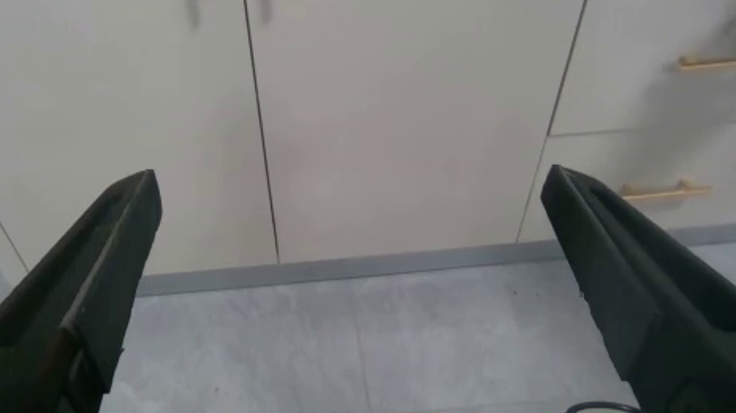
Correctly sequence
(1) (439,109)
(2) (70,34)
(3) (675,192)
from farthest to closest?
(3) (675,192) → (1) (439,109) → (2) (70,34)

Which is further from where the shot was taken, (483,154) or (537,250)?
(537,250)

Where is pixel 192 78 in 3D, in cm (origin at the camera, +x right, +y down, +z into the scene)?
(-22.1, -16.1, 62.4)

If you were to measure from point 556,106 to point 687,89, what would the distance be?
195mm

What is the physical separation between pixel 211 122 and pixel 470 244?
488 millimetres

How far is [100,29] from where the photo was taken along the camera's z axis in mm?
562

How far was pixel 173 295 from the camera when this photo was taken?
94.0 centimetres

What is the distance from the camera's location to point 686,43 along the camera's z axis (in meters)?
0.721

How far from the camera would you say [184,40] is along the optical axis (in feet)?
1.938

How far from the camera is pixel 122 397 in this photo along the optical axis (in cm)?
76.2

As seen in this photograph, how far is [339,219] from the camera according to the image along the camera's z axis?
2.696 feet

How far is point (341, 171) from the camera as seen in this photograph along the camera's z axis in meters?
0.760

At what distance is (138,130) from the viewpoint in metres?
0.653

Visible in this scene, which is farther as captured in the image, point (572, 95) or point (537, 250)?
point (537, 250)

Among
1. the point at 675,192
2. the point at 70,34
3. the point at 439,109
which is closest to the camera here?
the point at 70,34

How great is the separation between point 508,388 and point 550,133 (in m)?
0.397

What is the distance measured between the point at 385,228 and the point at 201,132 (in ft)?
1.111

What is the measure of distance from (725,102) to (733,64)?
0.082 meters

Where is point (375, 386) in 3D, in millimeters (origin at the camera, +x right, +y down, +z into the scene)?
(10, 286, 814)

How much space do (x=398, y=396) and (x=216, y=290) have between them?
1.295ft

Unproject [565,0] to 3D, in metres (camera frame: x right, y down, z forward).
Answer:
(0.240, -0.252, 0.651)

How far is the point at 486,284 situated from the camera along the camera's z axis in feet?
3.240

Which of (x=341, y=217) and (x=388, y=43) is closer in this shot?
(x=388, y=43)
